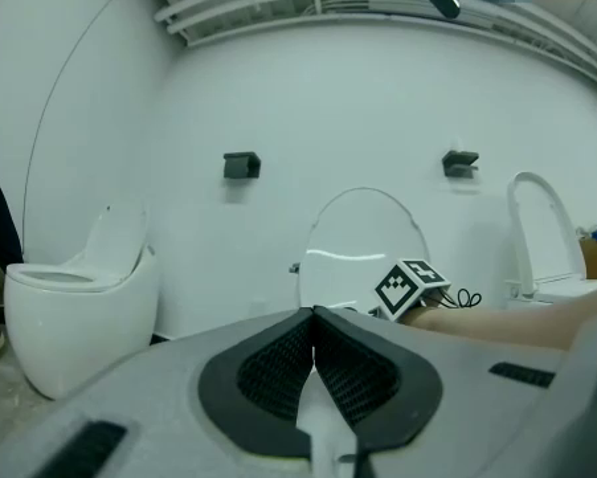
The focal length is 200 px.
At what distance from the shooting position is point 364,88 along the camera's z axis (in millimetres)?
943

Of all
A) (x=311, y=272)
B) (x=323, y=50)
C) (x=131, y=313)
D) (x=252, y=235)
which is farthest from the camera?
(x=323, y=50)

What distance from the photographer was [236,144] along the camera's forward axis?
102.6 cm

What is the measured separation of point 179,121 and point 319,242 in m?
1.367

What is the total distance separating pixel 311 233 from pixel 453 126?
1042mm

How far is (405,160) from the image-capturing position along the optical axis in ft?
2.792

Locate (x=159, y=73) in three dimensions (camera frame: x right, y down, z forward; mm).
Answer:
(-1284, -1432, 1220)

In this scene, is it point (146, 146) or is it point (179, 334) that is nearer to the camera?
point (179, 334)

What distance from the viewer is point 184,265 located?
3.218 feet

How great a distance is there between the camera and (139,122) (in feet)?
3.925

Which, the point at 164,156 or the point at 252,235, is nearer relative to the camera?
the point at 252,235

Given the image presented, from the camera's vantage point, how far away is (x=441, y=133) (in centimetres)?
83.3

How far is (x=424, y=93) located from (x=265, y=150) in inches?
40.08

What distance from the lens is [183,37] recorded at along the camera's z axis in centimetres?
128.6

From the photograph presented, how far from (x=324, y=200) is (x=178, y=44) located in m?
2.255

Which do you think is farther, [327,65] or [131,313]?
[327,65]

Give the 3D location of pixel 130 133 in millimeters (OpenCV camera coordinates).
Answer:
(-1298, -755, 1133)

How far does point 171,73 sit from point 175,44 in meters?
0.383

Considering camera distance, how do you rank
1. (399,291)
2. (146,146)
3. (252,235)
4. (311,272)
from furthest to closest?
1. (146,146)
2. (252,235)
3. (311,272)
4. (399,291)

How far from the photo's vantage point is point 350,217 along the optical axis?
0.575 m

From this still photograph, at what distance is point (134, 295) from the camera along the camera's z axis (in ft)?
2.124

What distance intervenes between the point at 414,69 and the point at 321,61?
2.108ft

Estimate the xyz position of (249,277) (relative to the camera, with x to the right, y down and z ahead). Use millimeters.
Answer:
(-223, 178, 909)
